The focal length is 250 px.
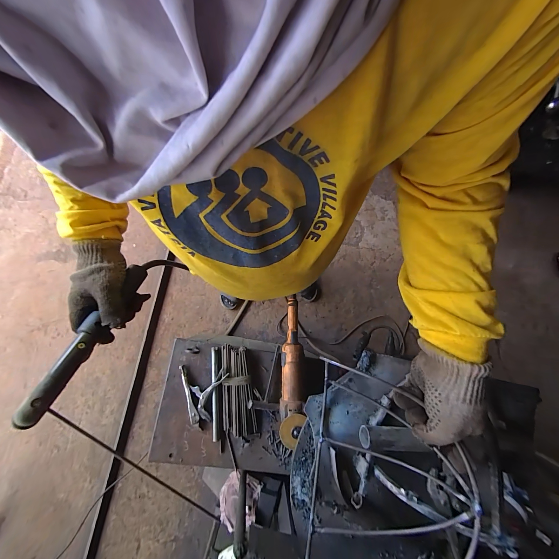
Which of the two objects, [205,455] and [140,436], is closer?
[205,455]

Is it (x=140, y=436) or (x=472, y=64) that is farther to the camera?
(x=140, y=436)

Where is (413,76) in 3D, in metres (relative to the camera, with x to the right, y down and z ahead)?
(0.074, -0.112, 0.137)

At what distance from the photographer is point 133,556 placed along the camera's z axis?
102.7 cm

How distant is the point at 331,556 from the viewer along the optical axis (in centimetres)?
41.5

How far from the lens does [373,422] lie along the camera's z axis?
42.4cm

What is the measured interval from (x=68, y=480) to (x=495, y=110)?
170.8cm

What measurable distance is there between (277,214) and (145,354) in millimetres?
1187

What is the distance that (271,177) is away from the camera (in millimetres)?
204

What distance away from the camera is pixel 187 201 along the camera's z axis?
21.7 cm

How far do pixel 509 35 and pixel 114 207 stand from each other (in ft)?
1.451

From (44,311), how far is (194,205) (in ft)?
5.009

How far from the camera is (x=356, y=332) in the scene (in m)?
1.288

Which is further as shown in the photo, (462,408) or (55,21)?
(462,408)

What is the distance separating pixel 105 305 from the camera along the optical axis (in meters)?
0.340

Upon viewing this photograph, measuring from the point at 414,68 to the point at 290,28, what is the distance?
77 millimetres

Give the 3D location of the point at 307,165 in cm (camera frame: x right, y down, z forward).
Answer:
(2.2, -8.7, 19.0)

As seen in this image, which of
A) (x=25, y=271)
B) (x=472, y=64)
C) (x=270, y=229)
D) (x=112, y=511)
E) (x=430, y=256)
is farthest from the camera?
(x=25, y=271)

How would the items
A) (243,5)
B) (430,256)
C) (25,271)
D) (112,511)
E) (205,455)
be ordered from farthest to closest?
1. (25,271)
2. (112,511)
3. (205,455)
4. (430,256)
5. (243,5)

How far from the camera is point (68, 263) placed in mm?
1324

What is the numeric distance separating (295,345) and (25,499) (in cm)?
139.6

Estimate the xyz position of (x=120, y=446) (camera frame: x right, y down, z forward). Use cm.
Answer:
(-68.6, 71.7, 106.9)

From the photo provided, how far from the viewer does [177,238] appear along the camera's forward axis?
24.9cm
